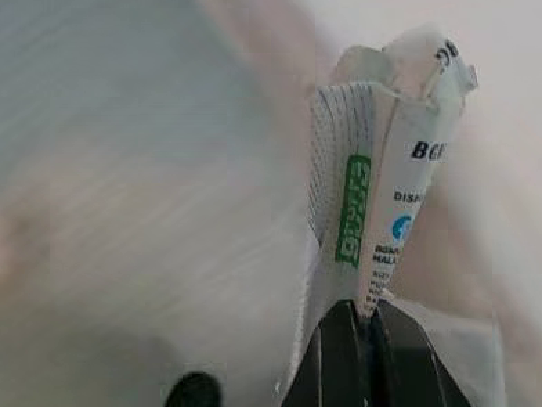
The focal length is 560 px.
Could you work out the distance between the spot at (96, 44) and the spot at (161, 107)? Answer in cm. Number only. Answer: 14.8
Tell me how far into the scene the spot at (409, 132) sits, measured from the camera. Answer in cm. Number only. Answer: 8.2
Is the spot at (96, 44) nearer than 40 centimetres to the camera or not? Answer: No.
